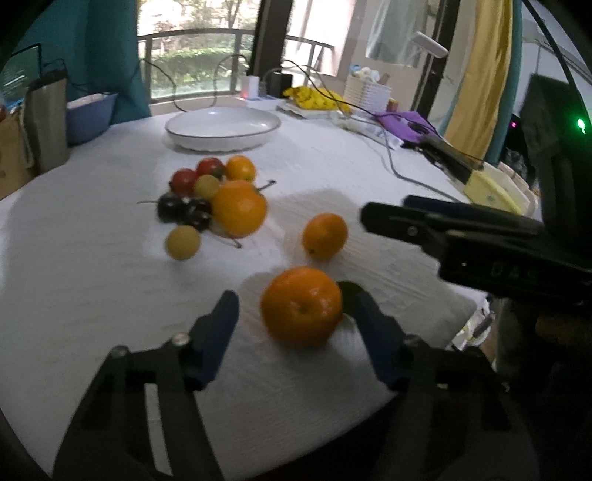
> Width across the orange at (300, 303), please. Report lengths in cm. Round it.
approximately 4 cm
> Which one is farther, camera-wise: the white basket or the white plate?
the white basket
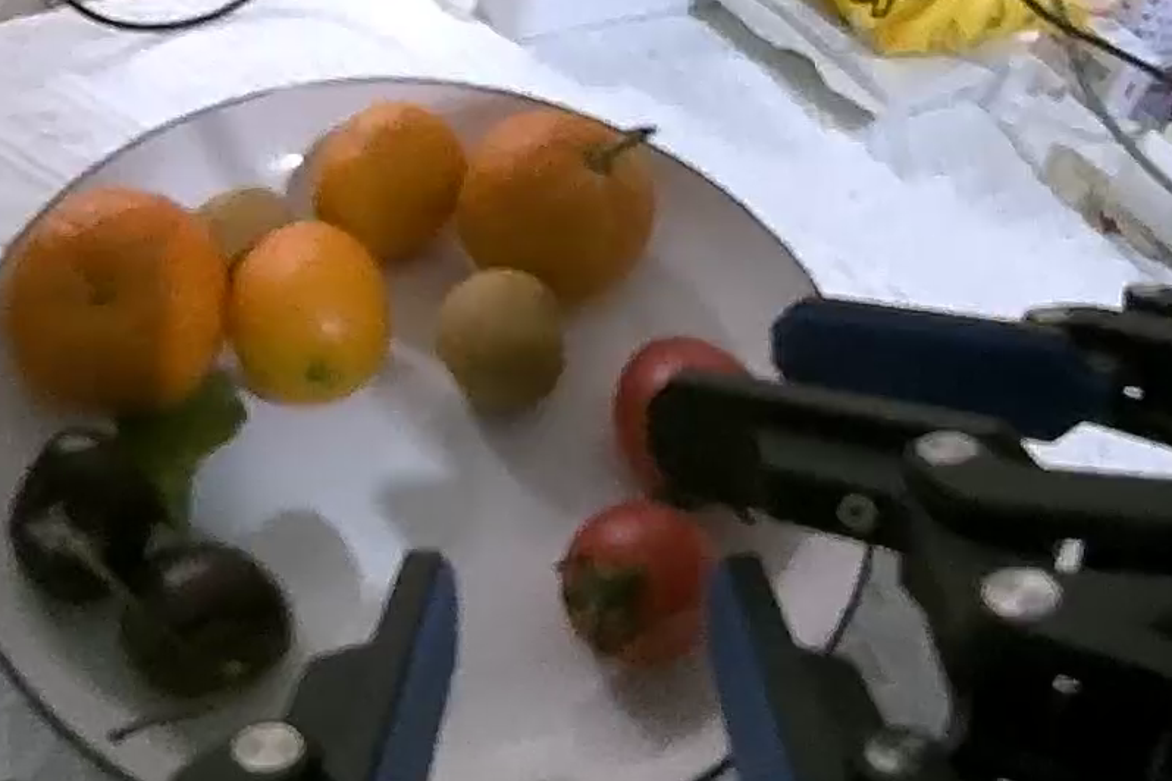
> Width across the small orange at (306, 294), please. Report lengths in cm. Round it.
approximately 3 cm
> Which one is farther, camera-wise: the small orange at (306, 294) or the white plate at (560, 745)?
the small orange
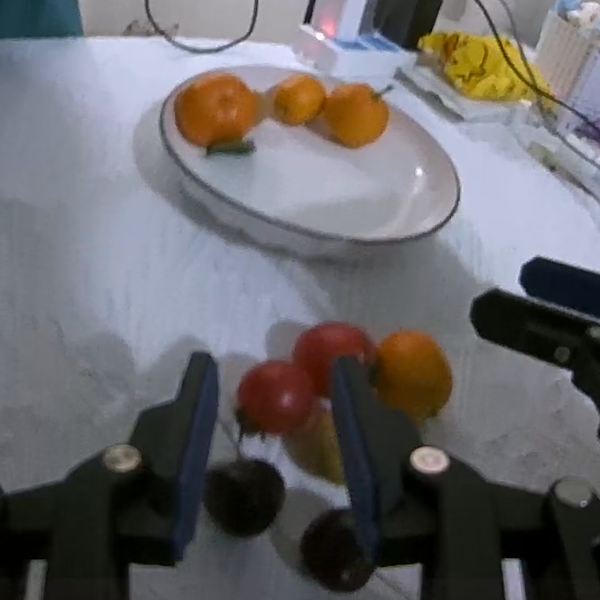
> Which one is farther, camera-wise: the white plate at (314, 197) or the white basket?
the white basket
